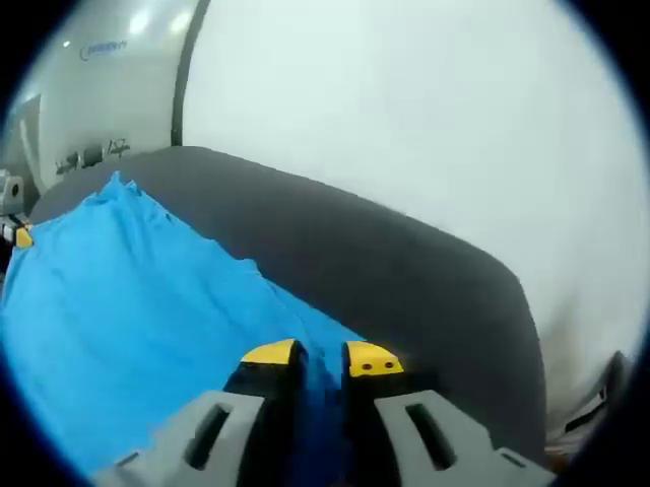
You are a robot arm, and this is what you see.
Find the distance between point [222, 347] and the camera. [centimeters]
10.6 centimeters
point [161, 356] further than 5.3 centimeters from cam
yes
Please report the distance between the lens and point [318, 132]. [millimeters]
429 millimeters
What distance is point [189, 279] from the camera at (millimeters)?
145 millimeters
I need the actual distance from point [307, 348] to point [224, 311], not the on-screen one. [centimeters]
6.0 centimeters
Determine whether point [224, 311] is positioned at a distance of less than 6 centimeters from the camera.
no
